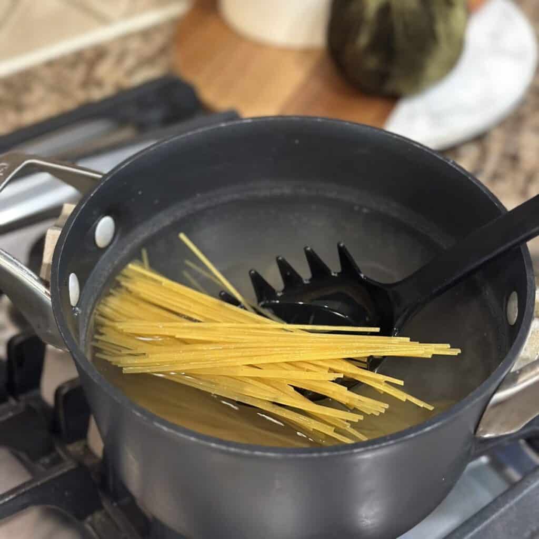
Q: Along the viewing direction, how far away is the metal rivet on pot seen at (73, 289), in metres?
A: Its depth is about 0.622 metres.
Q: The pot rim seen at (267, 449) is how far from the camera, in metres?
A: Looks like 0.494 metres.
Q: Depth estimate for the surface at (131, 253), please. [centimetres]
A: It's 67.7 centimetres away.
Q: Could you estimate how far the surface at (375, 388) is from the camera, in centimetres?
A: Close to 60.3 centimetres.
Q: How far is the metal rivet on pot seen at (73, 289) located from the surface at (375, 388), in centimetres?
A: It comes to 17.9 centimetres.
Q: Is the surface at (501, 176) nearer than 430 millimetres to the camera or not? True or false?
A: false
